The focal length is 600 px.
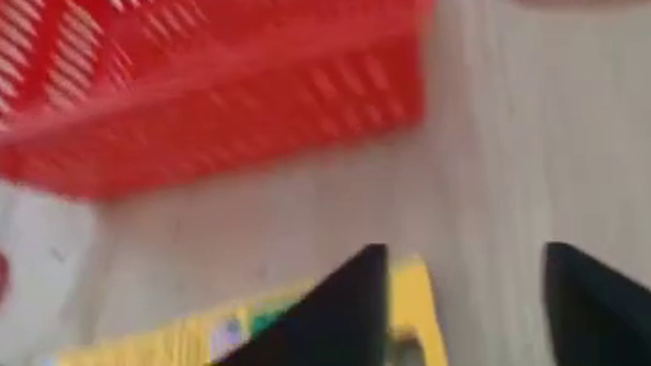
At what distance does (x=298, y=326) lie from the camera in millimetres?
74

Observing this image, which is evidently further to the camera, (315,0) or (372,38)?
(315,0)

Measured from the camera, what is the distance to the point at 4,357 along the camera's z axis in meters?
0.206

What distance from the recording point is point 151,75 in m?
0.244

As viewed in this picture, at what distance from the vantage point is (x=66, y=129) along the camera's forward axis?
0.166 meters

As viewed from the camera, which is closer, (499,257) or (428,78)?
(499,257)

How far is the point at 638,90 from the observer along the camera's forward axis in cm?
16.6

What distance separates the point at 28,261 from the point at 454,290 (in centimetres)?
15.0

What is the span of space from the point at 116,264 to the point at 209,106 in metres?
0.074

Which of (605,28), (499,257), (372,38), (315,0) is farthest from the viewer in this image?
(315,0)

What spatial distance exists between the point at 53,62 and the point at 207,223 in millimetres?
89

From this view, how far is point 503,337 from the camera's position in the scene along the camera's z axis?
0.150 m

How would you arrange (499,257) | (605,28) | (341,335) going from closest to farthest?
(341,335)
(499,257)
(605,28)

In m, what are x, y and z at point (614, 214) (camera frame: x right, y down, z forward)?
(0.078, 0.009, 0.153)

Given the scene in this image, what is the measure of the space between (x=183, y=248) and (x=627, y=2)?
0.538 ft

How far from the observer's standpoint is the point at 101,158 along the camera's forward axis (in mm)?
186

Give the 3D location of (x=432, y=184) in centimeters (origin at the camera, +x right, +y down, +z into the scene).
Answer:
(3.2, 0.1, 17.8)

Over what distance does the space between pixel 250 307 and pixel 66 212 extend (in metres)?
0.088

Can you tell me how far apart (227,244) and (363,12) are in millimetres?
97

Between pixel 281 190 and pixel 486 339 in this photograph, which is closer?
pixel 486 339

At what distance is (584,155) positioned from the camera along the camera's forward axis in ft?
0.537

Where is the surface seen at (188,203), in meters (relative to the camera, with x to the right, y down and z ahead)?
(-0.045, 0.007, 0.208)

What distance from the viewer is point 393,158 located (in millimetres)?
187
